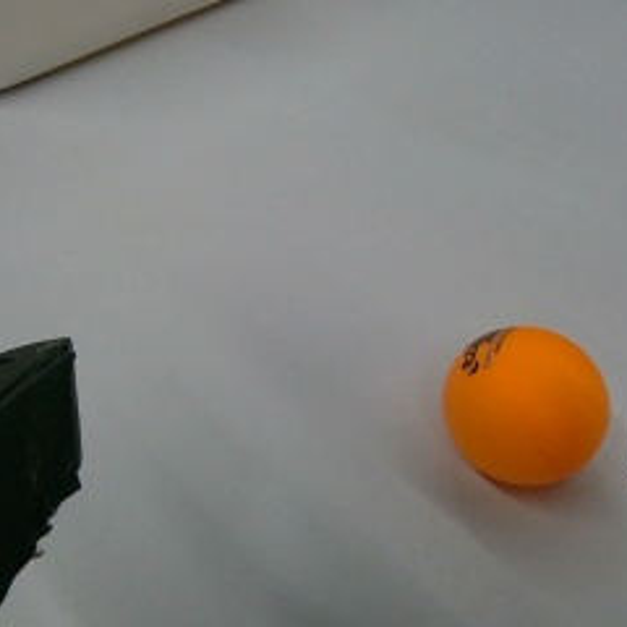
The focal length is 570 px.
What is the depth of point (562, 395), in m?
0.13
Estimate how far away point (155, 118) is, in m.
0.28
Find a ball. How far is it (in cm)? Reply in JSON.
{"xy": [526, 403], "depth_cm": 13.1}
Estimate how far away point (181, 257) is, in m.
0.22
